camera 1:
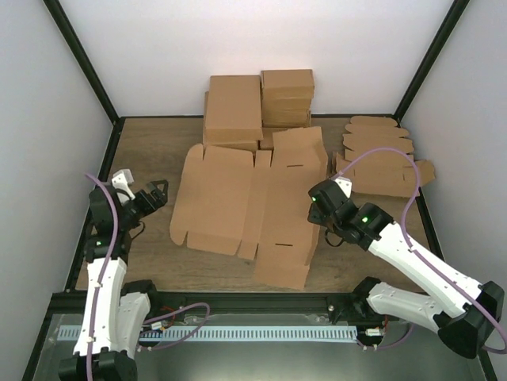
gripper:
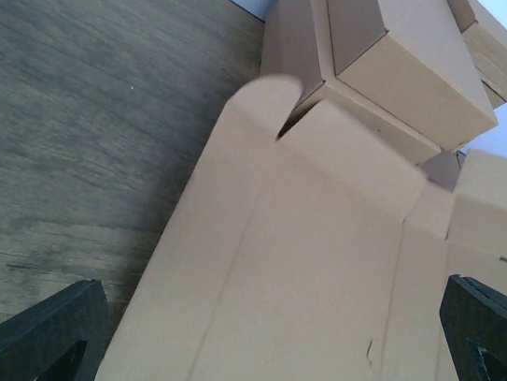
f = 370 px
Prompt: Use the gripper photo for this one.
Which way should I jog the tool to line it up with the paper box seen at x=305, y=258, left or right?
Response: right

